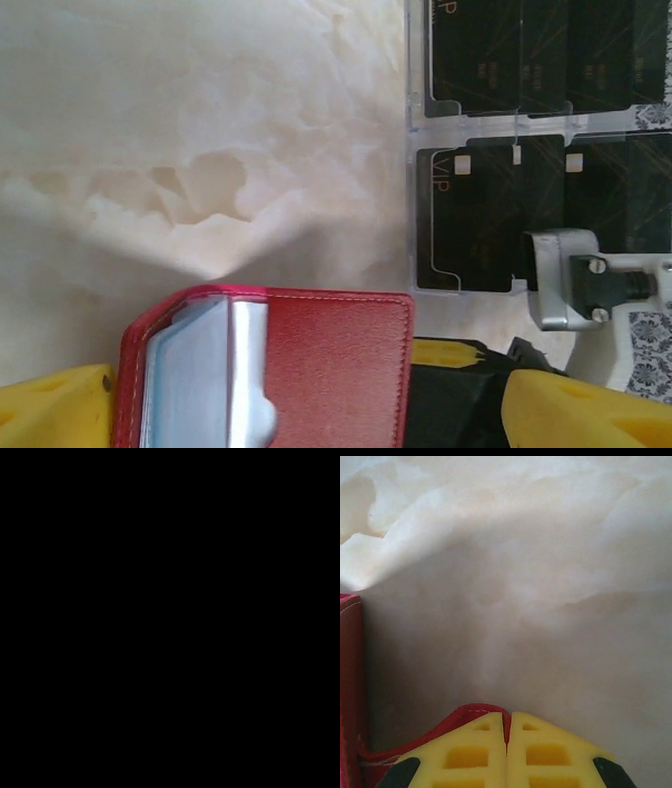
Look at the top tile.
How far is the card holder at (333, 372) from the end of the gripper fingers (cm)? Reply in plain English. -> Distance is 6.9 centimetres.
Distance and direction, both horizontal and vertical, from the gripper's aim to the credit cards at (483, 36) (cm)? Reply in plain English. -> 9.7 centimetres right and 6.2 centimetres up in the end effector's frame.
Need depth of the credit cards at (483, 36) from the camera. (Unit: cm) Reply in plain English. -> 24.7 centimetres or so.
